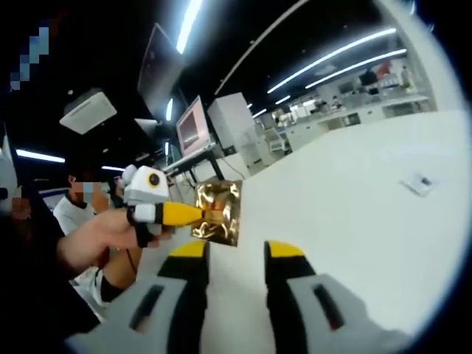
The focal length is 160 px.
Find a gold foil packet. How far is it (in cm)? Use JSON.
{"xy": [218, 198], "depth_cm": 15.4}
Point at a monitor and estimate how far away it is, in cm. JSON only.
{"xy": [192, 128], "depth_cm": 74.9}
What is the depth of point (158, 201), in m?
0.240
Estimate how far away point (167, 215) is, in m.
0.160
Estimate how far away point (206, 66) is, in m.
2.795
